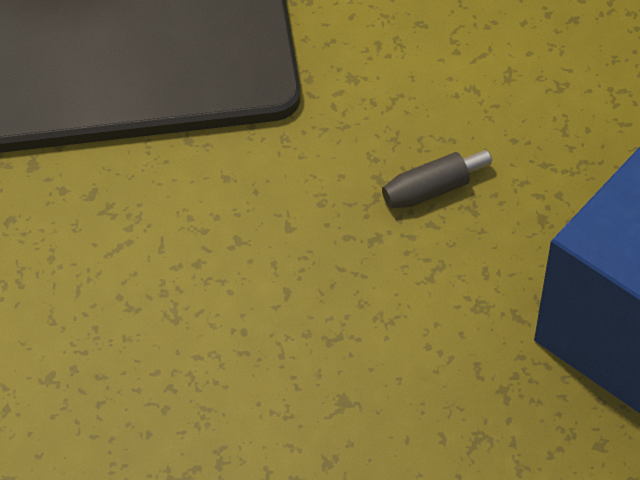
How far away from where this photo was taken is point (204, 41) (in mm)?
636

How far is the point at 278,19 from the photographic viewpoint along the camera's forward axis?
64.1 centimetres

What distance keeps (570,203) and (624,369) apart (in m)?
0.079

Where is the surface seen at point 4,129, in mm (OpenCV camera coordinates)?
(-110, -38, 614)

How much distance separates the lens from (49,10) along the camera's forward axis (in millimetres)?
645

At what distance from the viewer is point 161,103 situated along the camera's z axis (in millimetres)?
620

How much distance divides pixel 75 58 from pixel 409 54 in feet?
0.394

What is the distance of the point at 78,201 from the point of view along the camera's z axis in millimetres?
607

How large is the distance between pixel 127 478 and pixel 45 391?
0.042 meters

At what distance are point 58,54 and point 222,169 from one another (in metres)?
0.076

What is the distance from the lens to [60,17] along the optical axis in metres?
0.643

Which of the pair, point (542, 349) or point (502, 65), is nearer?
point (542, 349)

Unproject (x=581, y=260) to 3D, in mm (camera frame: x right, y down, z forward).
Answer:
(77, 6, 521)

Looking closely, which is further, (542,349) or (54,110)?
(54,110)

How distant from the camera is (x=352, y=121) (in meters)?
0.625

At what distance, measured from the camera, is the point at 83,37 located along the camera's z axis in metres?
0.638

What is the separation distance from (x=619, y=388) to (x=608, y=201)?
0.063m

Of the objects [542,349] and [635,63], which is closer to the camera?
[542,349]

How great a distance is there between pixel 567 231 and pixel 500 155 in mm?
94

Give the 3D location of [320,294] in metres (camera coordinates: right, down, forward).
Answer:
(0.000, 0.018, 0.584)

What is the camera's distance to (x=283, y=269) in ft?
1.936
